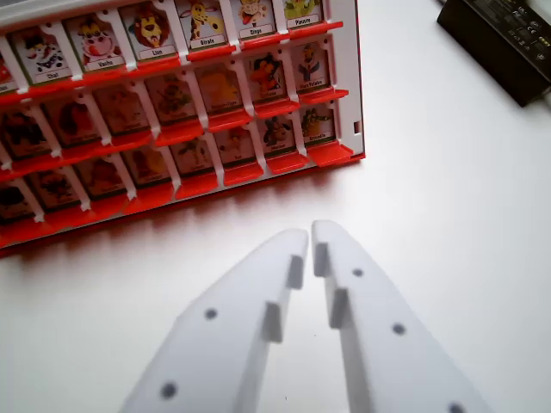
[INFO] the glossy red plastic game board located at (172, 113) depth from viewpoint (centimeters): 19.8
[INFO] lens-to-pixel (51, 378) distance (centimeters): 18.8
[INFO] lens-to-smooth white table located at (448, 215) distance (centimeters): 22.8
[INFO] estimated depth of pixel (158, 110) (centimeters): 19.6
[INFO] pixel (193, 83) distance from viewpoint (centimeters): 18.9
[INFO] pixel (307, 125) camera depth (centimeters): 22.1
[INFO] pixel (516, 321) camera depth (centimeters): 20.3
